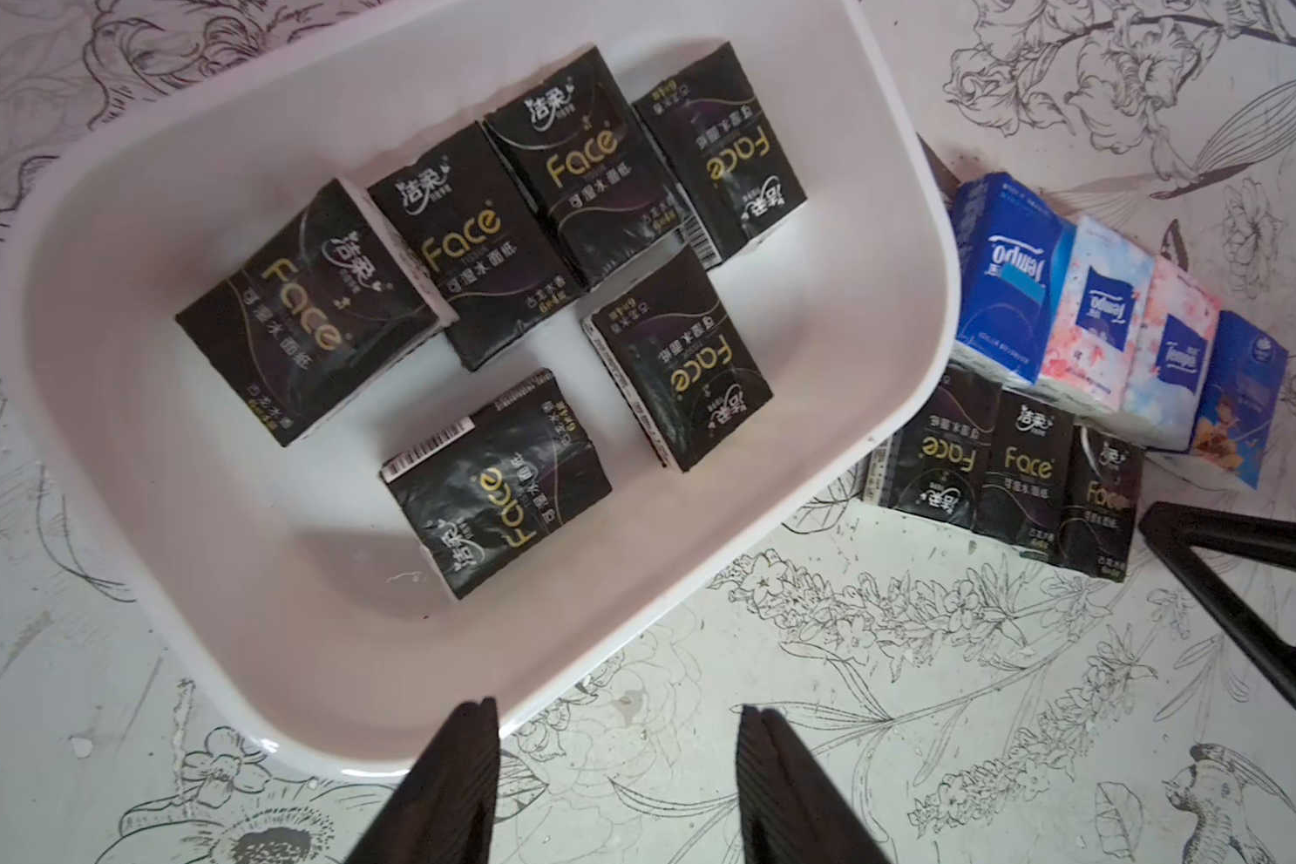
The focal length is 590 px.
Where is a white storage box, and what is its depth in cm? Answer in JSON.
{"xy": [891, 193], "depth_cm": 19.7}
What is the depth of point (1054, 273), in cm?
25.5
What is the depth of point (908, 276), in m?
0.20
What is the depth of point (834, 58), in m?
0.19
